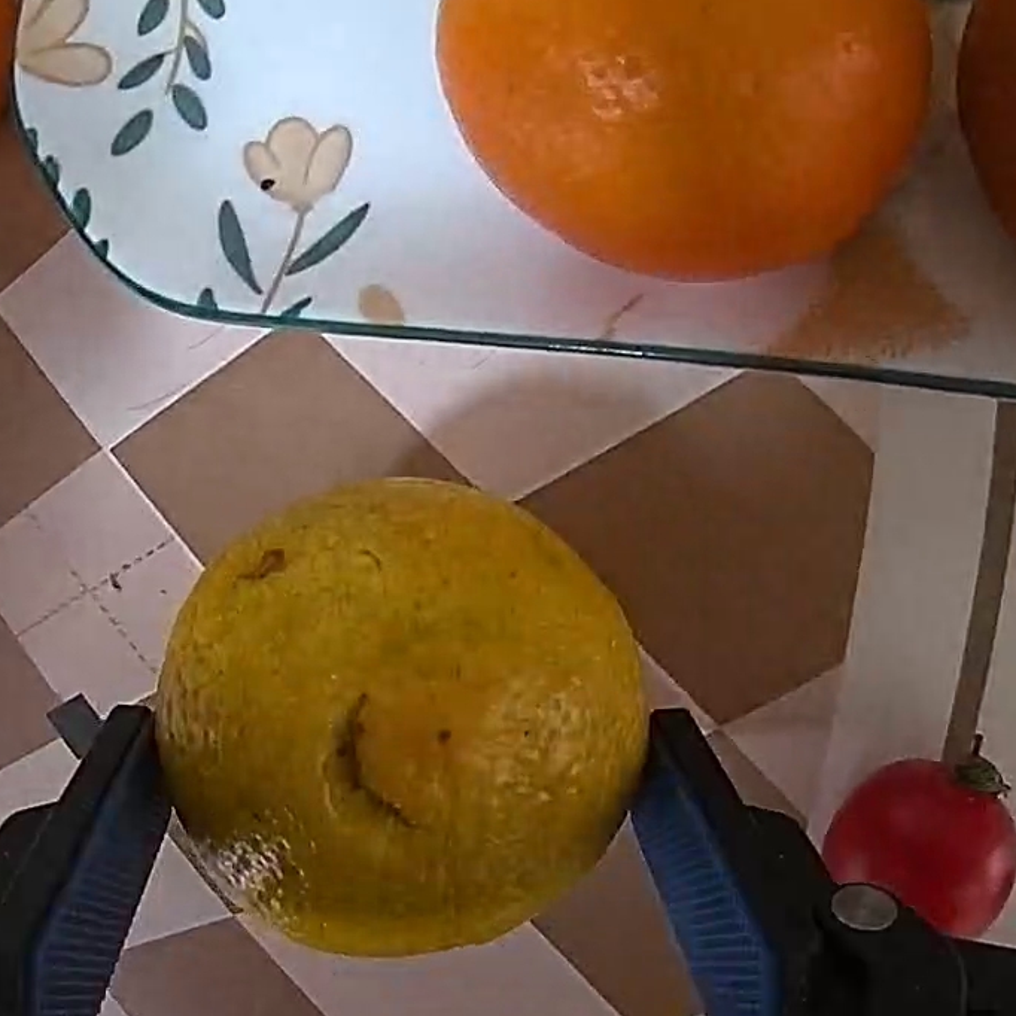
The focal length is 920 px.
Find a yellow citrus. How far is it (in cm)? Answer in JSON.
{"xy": [401, 715], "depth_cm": 8.5}
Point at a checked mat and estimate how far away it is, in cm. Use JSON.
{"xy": [268, 440], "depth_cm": 16.7}
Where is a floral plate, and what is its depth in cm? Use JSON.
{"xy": [164, 73], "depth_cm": 16.3}
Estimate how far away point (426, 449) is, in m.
0.155
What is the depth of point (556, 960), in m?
0.145
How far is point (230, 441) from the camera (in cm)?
17.0
